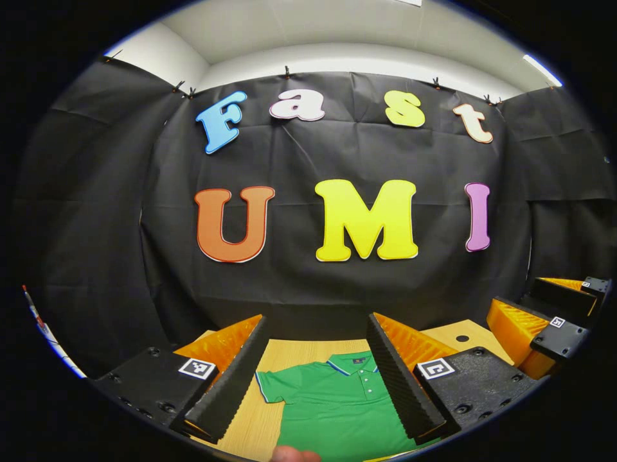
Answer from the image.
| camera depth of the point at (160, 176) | 65.7 cm |
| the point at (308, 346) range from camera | 59.3 cm |
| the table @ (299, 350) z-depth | 57.2 cm |
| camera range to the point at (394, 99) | 67.6 cm |
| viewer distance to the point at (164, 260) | 65.3 cm |
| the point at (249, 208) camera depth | 69.2 cm |
